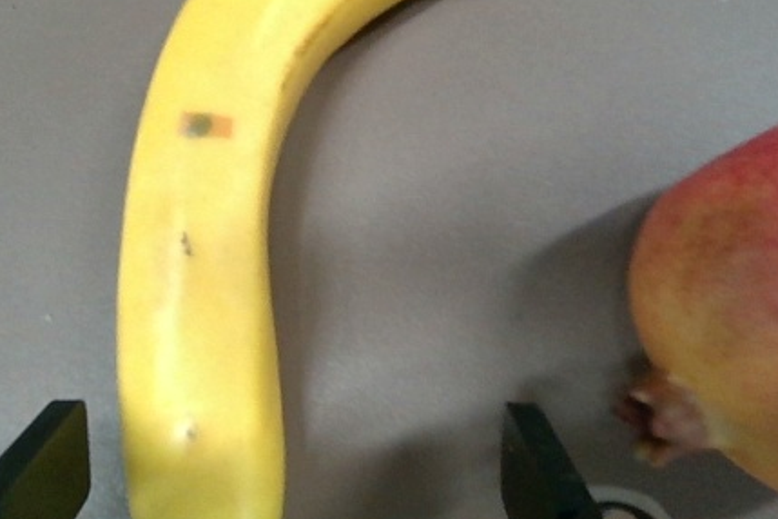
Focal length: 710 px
Which way should the plain pinkish-red round fruit @ (771,276) be pushed to move it toward the middle of the photo, right or left?
(A) right
(B) left
B
Which direction, left or right, in the camera's frame, would you tell someone to slide the plain pinkish-red round fruit @ (771,276) so it sits level with the gripper side to side?
(A) right
(B) left
B
